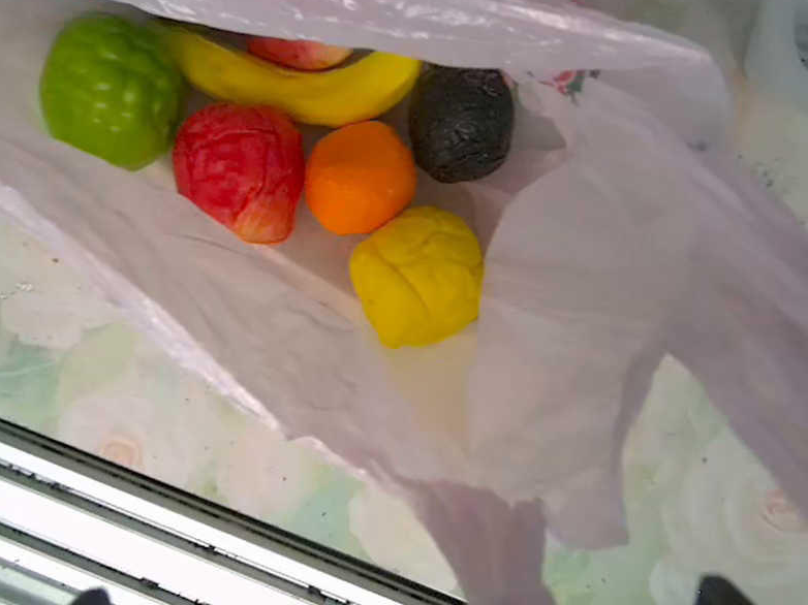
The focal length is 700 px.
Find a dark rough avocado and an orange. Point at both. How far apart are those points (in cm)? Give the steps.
Dark rough avocado: at (464, 103), depth: about 34.2 cm
Orange: at (361, 177), depth: about 33.7 cm
Gap in the image plane: about 6.1 cm
Depth gap = 34.2 - 33.7 = 0.5 cm
Total distance = sqrt(gap in the image plane^2 + depth gap^2) = sqrt(6.1^2 + 0.5^2) = 6.1 cm
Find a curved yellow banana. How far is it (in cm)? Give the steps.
Pixel: (347, 95)
Edge pixels: (177, 65), (404, 96)
Size in the image = sqrt((404 - 177)^2 + (96 - 65)^2) = 229 px
Actual size: about 11.5 cm
Depth = focal length * actual size / size in the image = 700 * 11.5 / 229 = 35.2 cm
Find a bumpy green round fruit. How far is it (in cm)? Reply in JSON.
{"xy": [113, 86], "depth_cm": 32.3}
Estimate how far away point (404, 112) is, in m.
0.37
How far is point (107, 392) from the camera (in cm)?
41.5
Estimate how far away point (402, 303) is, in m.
0.33
